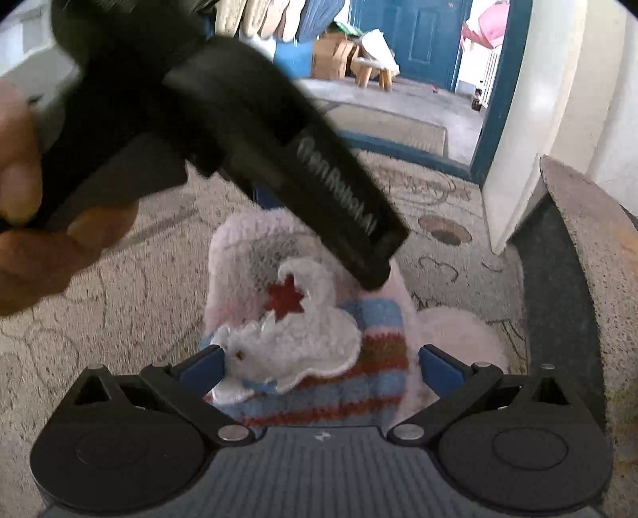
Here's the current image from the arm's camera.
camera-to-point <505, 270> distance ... 29.1 cm
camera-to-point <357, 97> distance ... 115.9 cm
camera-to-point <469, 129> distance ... 101.3 cm
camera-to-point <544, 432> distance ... 4.5 cm
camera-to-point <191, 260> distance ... 26.6 cm
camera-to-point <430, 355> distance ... 11.3 cm
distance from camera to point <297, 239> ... 14.7 cm
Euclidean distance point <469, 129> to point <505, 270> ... 101.8 cm
